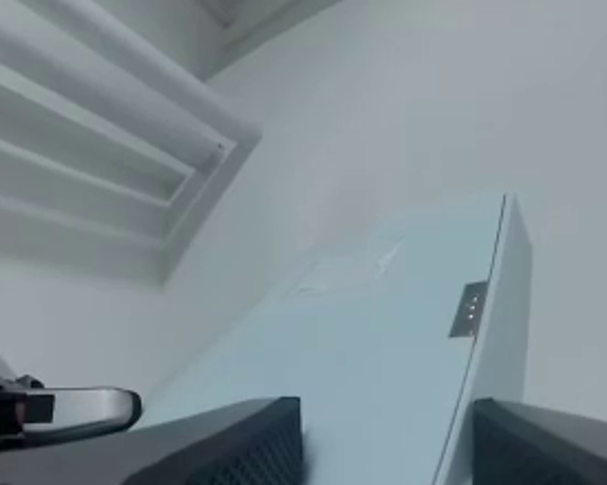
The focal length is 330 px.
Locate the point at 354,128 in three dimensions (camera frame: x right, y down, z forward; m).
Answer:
(0.125, -0.296, 0.831)

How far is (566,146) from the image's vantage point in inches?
20.27

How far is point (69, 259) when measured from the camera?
3.148 feet

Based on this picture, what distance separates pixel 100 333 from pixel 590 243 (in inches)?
50.38

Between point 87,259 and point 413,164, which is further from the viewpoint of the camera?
point 87,259

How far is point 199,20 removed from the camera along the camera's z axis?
154.0cm

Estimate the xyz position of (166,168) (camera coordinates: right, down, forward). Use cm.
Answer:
(-50.1, -26.3, 119.6)

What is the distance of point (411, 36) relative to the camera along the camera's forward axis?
0.78 m

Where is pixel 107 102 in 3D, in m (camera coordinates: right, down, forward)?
(-0.575, -0.390, 0.885)

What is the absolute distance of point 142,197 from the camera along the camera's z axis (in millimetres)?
1200

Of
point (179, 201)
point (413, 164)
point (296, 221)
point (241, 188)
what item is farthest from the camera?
point (179, 201)

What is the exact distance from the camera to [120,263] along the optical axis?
109.2 centimetres

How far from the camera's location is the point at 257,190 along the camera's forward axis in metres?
1.00

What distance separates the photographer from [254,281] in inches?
36.78

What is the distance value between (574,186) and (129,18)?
1.74m

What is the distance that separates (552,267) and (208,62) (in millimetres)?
1658

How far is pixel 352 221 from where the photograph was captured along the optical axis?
0.79m

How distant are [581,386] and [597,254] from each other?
24.7 centimetres

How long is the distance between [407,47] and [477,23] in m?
0.20

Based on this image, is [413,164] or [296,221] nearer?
[413,164]

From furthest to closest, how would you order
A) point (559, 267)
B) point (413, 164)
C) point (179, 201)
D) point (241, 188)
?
point (179, 201)
point (241, 188)
point (413, 164)
point (559, 267)

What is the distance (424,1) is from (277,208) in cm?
73.0
